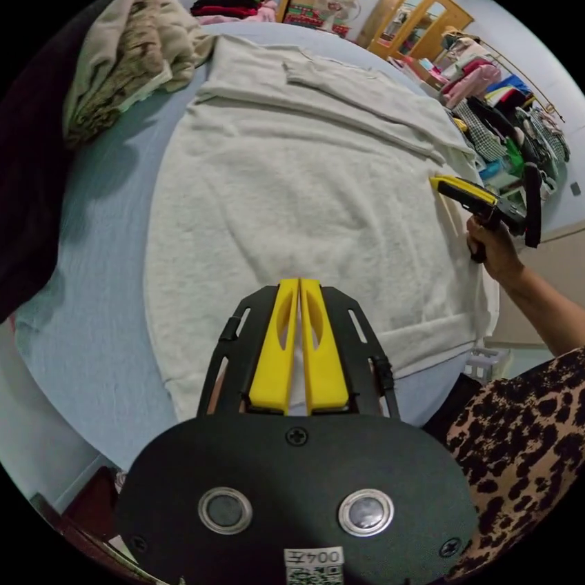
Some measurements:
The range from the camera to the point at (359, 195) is 215 millimetres.
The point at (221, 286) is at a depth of 172 millimetres.
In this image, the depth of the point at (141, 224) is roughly 162 millimetres.
